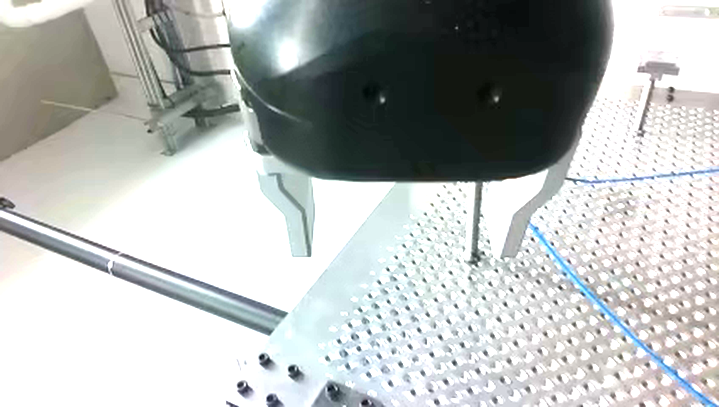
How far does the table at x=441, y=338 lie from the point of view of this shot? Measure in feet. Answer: About 1.5 feet.
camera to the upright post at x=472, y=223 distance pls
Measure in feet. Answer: About 1.6 feet.
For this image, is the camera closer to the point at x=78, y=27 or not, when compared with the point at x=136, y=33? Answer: No.
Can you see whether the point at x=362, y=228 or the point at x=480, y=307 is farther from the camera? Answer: The point at x=362, y=228.
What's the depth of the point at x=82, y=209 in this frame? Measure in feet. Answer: About 6.2 feet.
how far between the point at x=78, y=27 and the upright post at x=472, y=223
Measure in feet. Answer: About 8.7 feet.
